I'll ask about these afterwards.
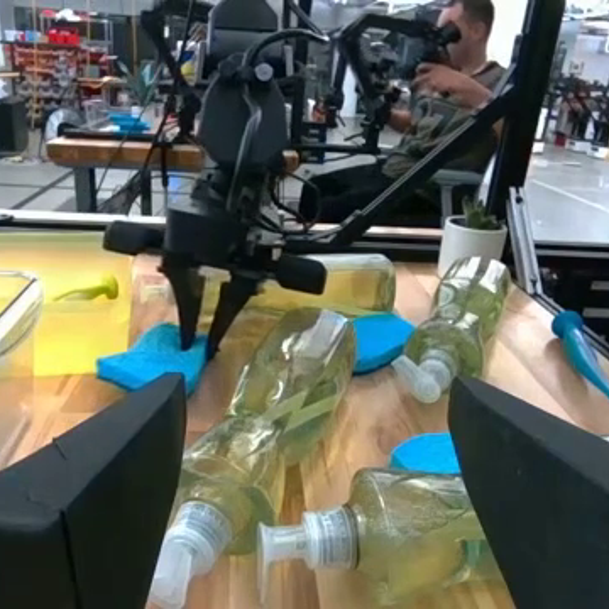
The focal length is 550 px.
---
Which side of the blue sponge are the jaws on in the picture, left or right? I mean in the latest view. Right.
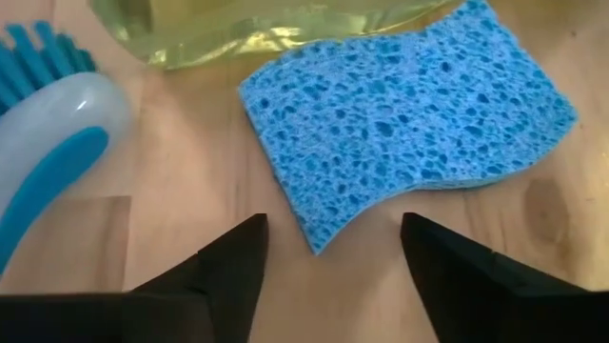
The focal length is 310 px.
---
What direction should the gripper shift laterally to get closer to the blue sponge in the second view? Right.
